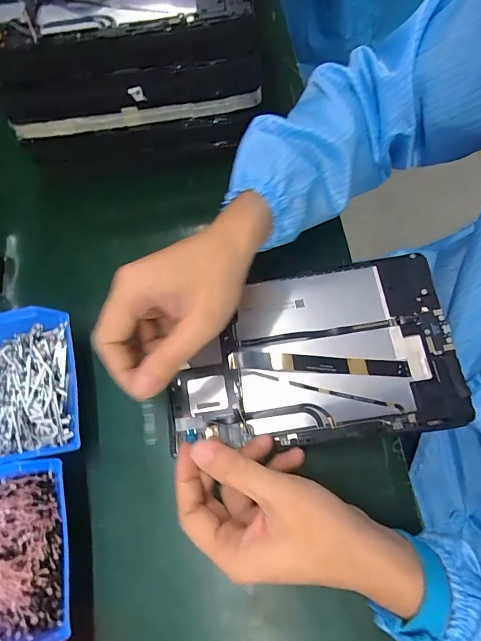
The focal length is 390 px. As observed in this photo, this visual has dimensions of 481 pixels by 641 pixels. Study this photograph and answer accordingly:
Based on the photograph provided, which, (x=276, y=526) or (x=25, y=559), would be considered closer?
(x=276, y=526)

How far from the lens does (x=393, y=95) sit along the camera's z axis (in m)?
0.322

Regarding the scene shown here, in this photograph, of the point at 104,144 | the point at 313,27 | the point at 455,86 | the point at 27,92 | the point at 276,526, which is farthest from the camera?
the point at 313,27

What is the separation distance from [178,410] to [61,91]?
0.992 feet

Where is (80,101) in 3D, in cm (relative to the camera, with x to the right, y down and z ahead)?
(-14.7, -20.2, 36.5)

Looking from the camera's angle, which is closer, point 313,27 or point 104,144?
point 104,144

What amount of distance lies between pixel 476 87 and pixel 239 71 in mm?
191

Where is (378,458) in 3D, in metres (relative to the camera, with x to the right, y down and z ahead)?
(0.115, 0.116, 0.326)

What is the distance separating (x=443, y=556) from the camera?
24.9 cm

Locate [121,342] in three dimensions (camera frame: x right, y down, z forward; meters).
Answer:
(-0.077, 0.015, 0.255)

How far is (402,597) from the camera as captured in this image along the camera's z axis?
0.222 m

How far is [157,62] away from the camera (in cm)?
33.5

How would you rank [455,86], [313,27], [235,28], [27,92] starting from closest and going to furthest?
[455,86], [235,28], [27,92], [313,27]

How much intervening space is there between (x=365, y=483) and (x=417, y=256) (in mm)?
203

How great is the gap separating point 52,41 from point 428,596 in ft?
1.569

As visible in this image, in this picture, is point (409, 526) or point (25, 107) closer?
point (409, 526)

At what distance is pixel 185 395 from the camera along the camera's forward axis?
1.091 feet

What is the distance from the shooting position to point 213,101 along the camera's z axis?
0.375 m

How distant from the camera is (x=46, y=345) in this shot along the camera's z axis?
349mm

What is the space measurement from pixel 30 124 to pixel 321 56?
2.309ft

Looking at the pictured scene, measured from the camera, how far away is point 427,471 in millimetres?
421

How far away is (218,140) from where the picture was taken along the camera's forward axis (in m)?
0.415

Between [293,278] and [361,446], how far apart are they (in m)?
0.157
